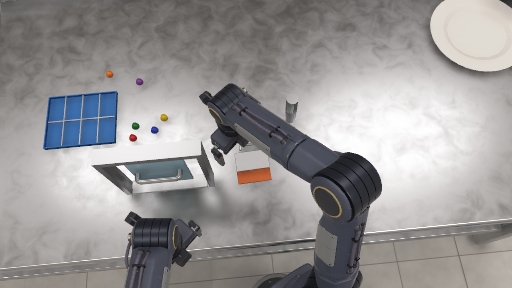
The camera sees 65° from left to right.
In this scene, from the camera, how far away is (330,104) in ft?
4.260

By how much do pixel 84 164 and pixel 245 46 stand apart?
25.46 inches

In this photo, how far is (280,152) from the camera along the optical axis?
720 millimetres

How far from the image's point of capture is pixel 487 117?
4.163 ft

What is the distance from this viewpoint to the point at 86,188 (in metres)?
1.212

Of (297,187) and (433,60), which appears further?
(433,60)

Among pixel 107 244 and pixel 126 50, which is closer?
pixel 107 244

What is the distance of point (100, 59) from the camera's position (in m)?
1.383

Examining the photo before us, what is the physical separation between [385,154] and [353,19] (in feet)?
1.666

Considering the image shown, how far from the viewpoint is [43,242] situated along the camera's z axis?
1.155 metres

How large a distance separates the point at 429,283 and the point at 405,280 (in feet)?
0.366

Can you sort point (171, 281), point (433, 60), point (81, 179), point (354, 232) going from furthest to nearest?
point (171, 281) → point (433, 60) → point (81, 179) → point (354, 232)

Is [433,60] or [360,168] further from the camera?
[433,60]

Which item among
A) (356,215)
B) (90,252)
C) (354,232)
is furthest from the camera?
(90,252)

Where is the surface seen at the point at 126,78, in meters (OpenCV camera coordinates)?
(-0.432, -0.218, 1.352)

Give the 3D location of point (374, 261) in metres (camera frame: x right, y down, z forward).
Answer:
(0.573, 0.568, 1.959)

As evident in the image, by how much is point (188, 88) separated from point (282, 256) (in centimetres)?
103.7

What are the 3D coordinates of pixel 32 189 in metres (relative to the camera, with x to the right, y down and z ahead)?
(-0.670, 0.136, 1.215)

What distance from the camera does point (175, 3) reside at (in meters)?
1.466

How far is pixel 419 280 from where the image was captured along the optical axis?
1.922 metres

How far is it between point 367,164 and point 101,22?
1173 millimetres

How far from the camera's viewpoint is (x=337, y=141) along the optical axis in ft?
4.102

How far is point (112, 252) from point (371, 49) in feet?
3.403
